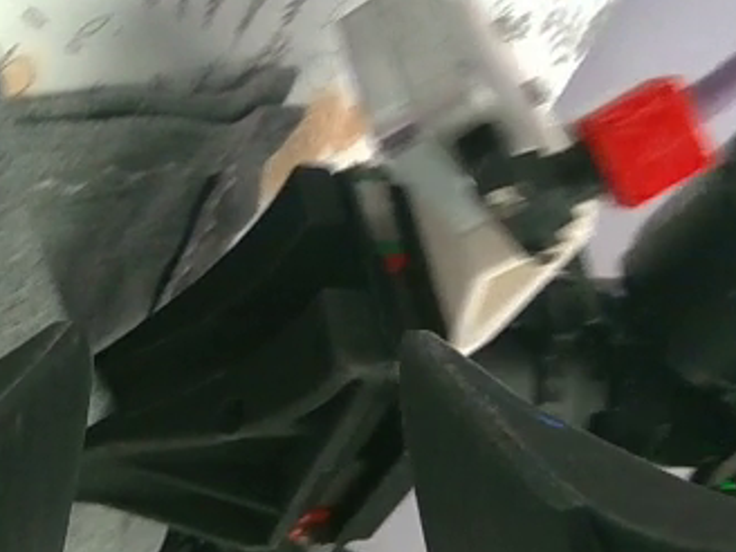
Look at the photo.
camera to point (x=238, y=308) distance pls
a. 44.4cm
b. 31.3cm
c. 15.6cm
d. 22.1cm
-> d
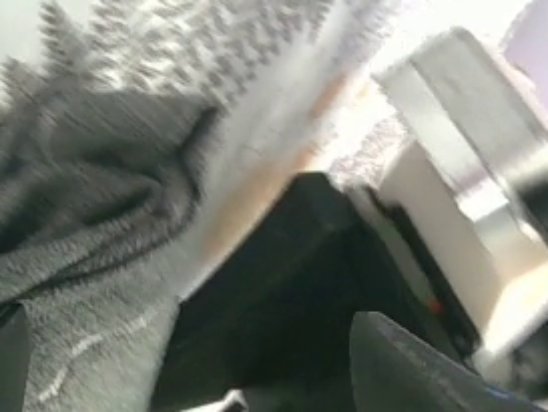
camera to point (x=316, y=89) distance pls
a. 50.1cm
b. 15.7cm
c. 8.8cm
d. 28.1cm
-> d
